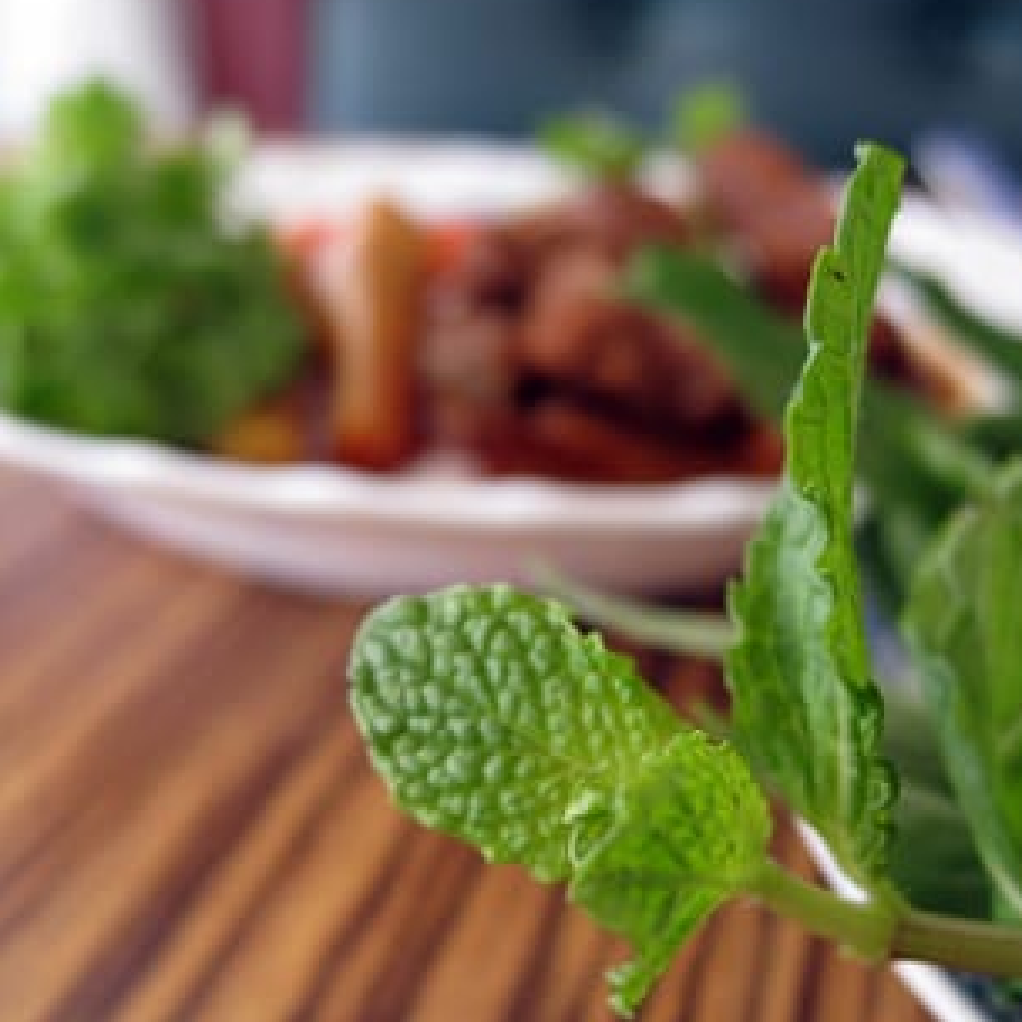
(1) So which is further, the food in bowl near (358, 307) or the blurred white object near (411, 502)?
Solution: the food in bowl
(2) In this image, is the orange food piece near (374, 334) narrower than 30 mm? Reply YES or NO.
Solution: YES
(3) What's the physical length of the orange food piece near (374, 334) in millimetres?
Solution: 53 mm
